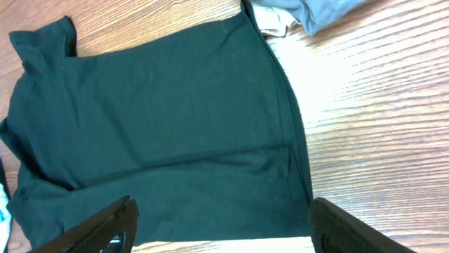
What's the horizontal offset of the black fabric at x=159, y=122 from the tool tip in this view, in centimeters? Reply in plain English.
The lateral move that lines the hand up with the black fabric at x=159, y=122 is 10.4 cm to the left.

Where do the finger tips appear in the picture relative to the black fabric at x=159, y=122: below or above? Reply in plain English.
In the picture, the finger tips are below the black fabric at x=159, y=122.

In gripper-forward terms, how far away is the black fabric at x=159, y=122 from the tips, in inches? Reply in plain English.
The fingertips would draw level with the black fabric at x=159, y=122 after a forward move of 10.4 in.

